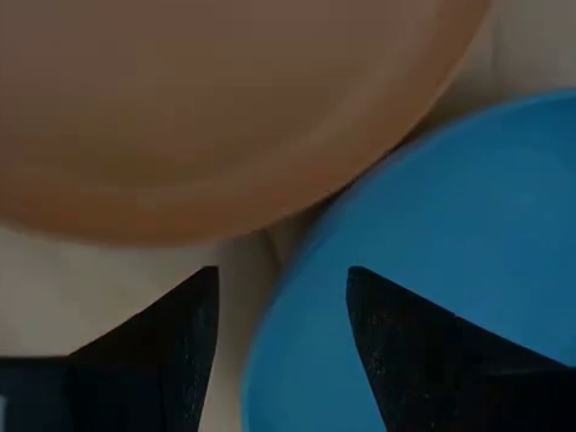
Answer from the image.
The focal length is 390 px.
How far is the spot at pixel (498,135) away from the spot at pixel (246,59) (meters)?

Approximately 0.096 m.

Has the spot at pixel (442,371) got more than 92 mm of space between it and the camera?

nope

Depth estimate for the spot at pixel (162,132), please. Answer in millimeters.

The spot at pixel (162,132) sits about 117 mm away.

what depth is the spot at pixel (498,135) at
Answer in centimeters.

14.9 cm from the camera.

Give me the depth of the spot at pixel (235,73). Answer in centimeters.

The camera is 11.8 cm from the spot at pixel (235,73).

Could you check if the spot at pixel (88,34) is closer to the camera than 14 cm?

yep

